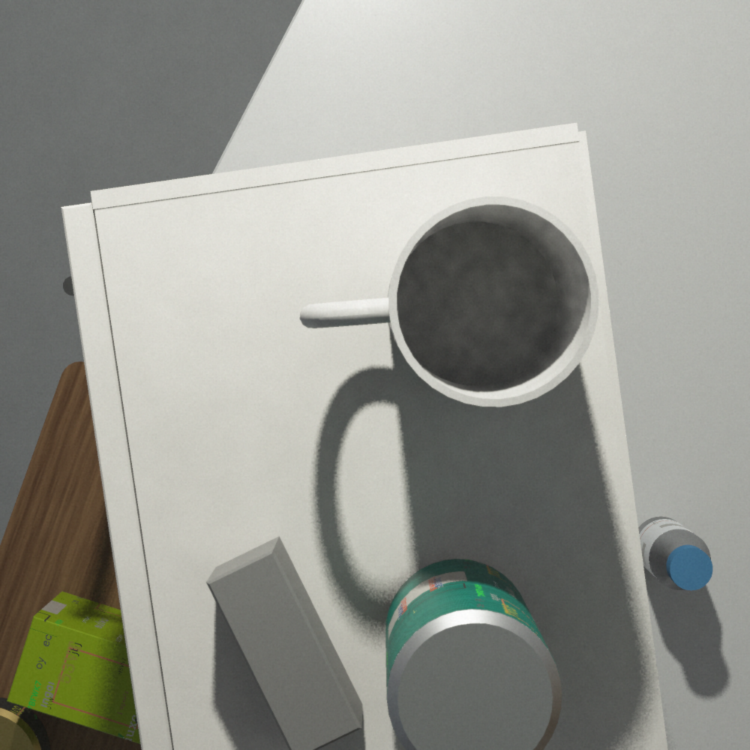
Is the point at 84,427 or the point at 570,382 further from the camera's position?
the point at 84,427

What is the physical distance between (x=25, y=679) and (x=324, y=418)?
0.478 m

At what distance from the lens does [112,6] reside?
1.719 m

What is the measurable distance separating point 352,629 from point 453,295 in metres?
0.159

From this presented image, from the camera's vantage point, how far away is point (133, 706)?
3.393 feet

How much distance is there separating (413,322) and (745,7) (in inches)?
22.96

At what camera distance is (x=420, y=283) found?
654mm

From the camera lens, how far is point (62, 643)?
1.032 metres

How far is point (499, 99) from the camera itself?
3.641ft

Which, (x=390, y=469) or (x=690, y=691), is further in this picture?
(x=690, y=691)

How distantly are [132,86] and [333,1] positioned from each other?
26.36 inches

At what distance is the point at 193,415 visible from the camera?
66.1 cm

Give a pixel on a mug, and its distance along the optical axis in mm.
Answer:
(484, 302), 654 mm

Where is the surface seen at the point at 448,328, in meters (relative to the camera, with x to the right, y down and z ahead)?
(0.033, -0.021, 0.655)

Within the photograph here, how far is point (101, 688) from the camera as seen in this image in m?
1.034

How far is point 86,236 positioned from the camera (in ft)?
2.157

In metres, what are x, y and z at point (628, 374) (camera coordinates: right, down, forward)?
(0.195, 0.000, 1.118)

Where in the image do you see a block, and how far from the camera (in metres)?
(286,647), 0.625 metres

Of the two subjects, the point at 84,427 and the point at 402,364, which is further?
the point at 84,427
